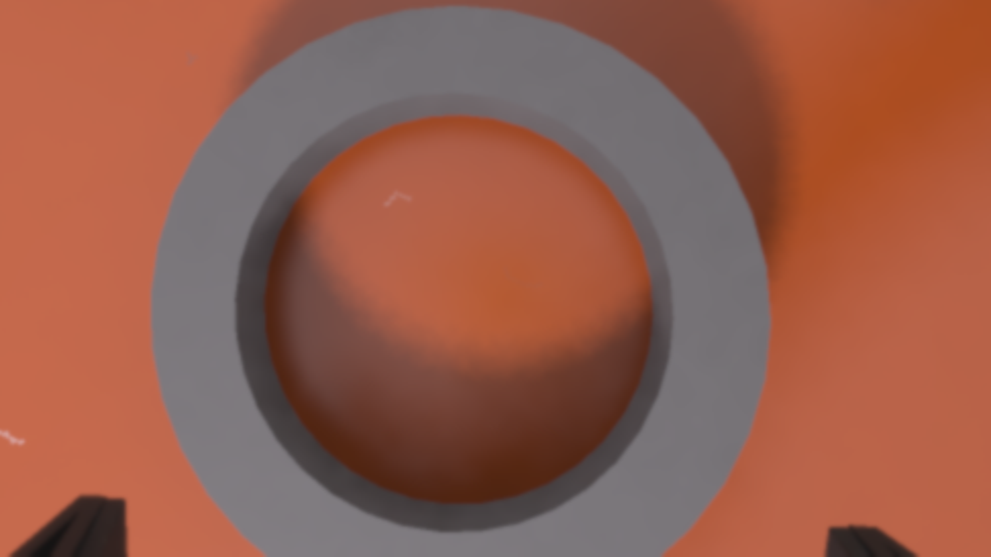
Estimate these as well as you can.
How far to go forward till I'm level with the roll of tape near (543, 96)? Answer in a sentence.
Along the tool axis, the roll of tape near (543, 96) sits beyond the tool tip by 7.9cm.
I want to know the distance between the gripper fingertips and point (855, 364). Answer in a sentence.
The distance from the fingertips to point (855, 364) is 11.2cm.
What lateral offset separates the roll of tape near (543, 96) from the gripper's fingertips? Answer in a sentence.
Laterally, the roll of tape near (543, 96) lies away from the gripper tips by 1.7cm to the right.
